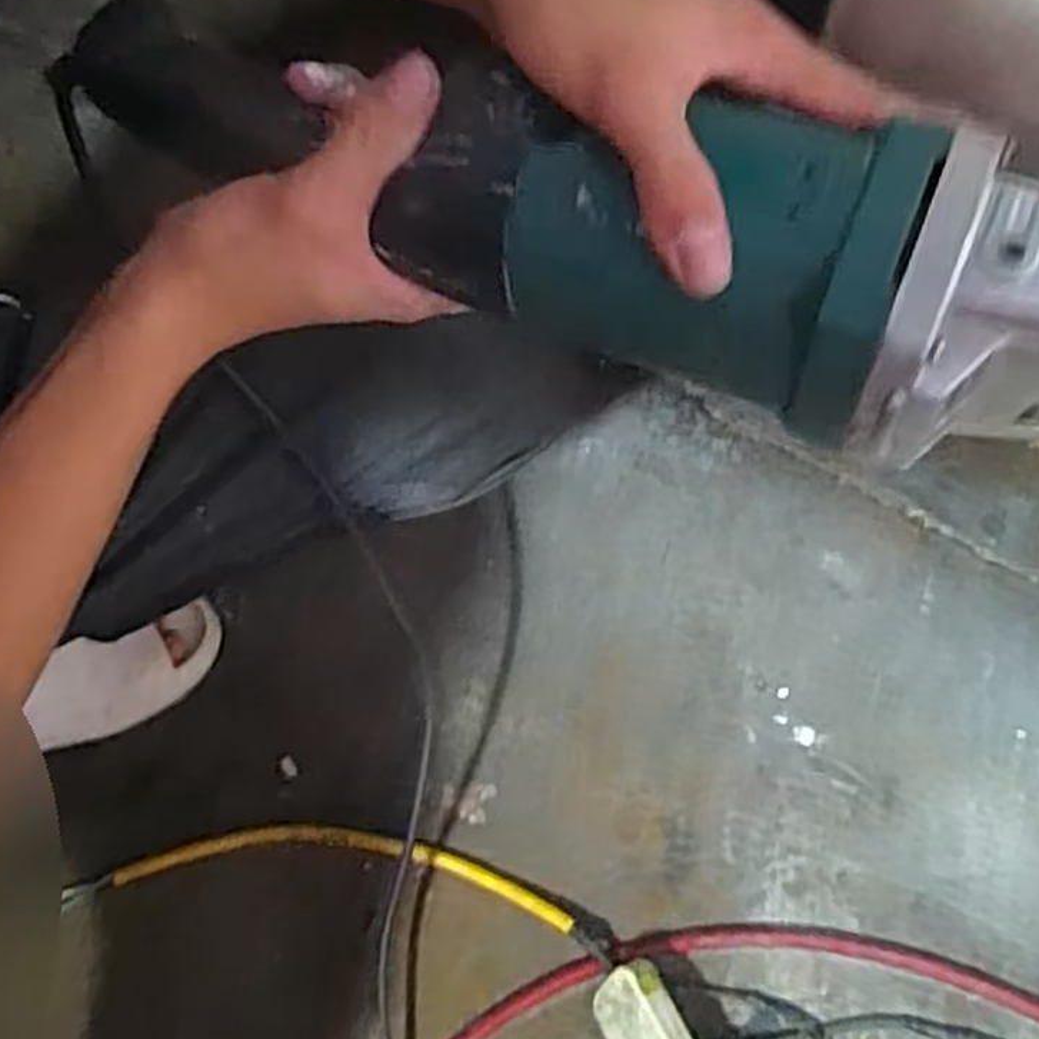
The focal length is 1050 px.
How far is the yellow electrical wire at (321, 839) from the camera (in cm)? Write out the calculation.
Edge pixels: (117, 867), (580, 913)
True size: about 32.2 cm
Apparent size = sqrt((580 - 117)^2 + (913 - 867)^2) = 465 px
Distance = focal length * true size / apparent size = 1050 * 32.2 / 465 = 72.7 cm
